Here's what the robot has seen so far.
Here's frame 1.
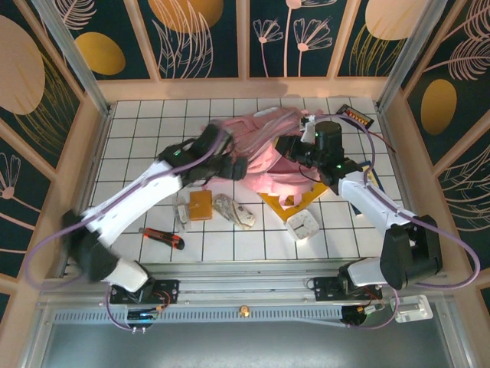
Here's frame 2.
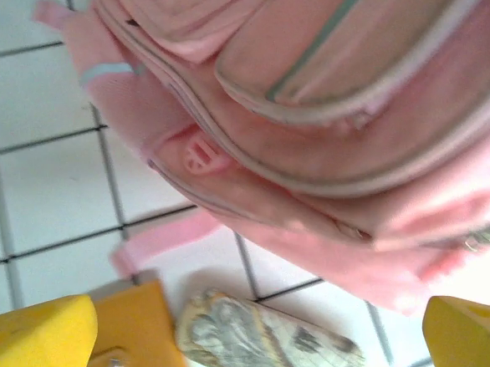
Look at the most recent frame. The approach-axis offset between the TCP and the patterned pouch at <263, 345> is 10.9 centimetres.
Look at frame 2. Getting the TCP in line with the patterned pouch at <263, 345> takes 0.6 centimetres right and 15.0 centimetres down.
